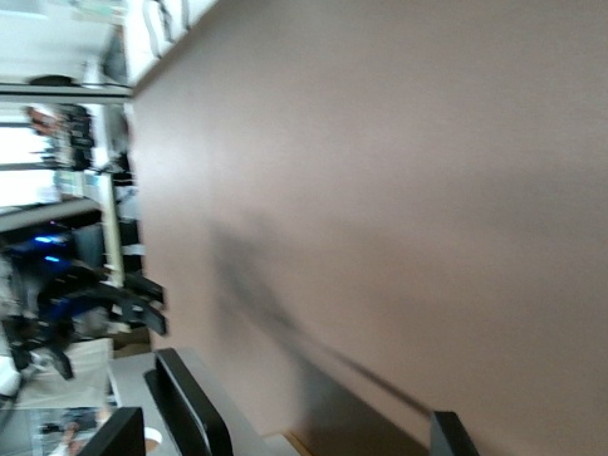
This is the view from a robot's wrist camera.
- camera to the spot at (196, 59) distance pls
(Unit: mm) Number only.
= 754
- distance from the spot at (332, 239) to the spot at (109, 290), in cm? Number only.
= 26.8
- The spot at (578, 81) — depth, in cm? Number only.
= 21.4
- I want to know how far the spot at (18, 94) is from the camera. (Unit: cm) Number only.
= 126.6
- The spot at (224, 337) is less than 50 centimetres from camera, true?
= no
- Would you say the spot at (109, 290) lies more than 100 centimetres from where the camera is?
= no
